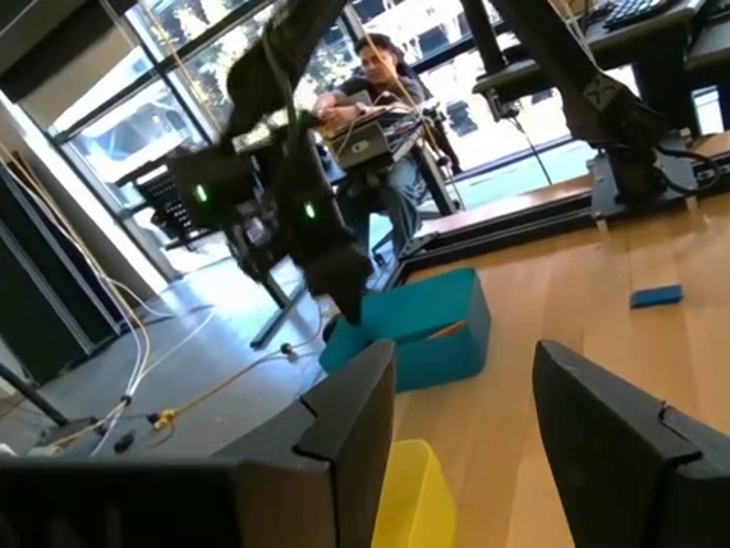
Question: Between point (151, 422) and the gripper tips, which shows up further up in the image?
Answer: The gripper tips.

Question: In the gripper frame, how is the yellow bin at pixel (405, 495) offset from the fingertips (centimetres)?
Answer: 2.7 to the left; 26.0 down; 23.4 forward

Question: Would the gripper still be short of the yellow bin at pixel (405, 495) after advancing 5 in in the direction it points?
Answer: Yes.

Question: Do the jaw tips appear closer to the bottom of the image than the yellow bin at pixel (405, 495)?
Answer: No.

